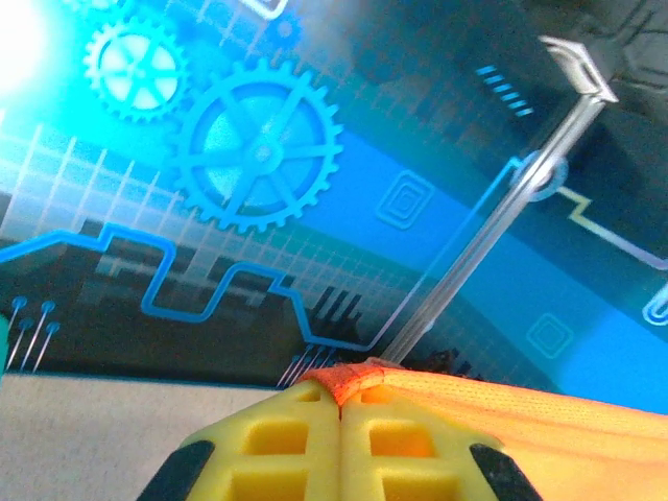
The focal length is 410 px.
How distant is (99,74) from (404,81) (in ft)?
1.514

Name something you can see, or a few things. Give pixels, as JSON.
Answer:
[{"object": "t-shirt", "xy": [522, 418]}]

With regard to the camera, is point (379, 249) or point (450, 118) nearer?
point (450, 118)

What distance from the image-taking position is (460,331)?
1.001 meters

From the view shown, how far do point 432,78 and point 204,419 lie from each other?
76.0cm

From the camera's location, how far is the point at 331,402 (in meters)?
0.076

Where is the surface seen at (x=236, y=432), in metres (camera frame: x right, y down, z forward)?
(-0.016, 0.030, 0.066)

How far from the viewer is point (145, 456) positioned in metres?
0.650

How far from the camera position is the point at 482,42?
0.716 meters

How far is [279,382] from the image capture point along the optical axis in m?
0.989

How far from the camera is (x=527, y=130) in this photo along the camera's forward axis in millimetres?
886

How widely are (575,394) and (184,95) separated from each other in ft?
2.846

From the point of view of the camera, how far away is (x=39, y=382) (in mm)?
652

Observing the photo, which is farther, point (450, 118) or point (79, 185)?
point (450, 118)

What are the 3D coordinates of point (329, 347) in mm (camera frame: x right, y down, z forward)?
(-11, 239, 1001)

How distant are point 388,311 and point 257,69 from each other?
2.158ft

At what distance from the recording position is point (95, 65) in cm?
49.4
